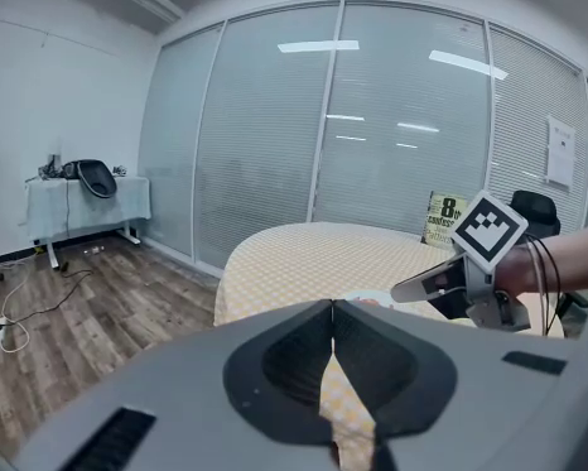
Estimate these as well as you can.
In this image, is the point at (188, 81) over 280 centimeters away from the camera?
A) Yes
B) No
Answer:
B)
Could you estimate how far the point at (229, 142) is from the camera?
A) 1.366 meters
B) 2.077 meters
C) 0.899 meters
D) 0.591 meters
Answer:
A)
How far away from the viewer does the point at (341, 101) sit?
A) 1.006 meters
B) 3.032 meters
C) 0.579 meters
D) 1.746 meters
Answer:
A)
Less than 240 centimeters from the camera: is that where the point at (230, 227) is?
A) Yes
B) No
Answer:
A)
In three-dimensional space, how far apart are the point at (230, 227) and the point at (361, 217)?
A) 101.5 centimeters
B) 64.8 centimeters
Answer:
A)
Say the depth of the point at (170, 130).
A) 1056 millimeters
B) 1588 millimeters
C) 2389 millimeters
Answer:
B)
